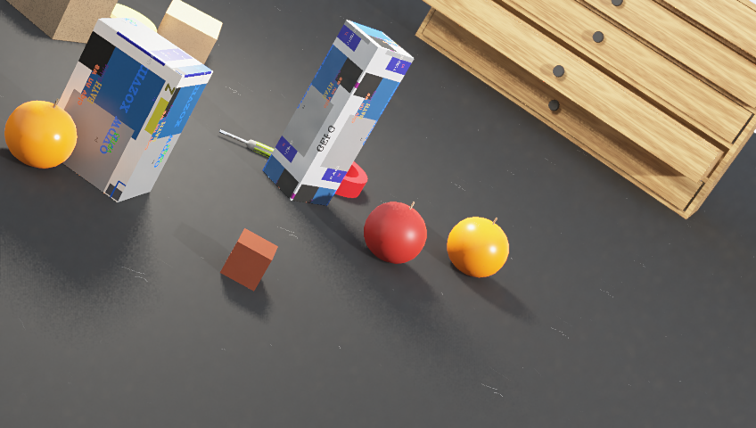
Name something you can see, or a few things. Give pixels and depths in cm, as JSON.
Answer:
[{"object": "box", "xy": [128, 105], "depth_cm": 110.0}]

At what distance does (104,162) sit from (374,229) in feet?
1.178

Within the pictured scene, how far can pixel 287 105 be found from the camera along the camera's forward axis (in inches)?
67.91

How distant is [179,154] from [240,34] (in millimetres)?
668

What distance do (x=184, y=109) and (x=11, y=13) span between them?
0.437 meters

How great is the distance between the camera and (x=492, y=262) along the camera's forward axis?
4.767ft

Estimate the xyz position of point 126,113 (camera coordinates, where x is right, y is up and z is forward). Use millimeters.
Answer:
(-252, 100, 1103)

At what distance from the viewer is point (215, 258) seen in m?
1.134

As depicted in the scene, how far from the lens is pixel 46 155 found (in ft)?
3.508

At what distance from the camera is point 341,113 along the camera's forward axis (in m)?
1.343

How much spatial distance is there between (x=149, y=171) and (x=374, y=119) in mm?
342

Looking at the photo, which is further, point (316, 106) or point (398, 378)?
point (316, 106)

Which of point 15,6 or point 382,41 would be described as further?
point 15,6

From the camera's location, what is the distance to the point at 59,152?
1076 millimetres

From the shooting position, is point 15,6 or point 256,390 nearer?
point 256,390

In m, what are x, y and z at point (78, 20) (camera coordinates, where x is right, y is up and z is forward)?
(-0.394, 0.254, 1.447)

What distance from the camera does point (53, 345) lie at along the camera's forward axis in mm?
857

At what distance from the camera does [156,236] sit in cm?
110.6
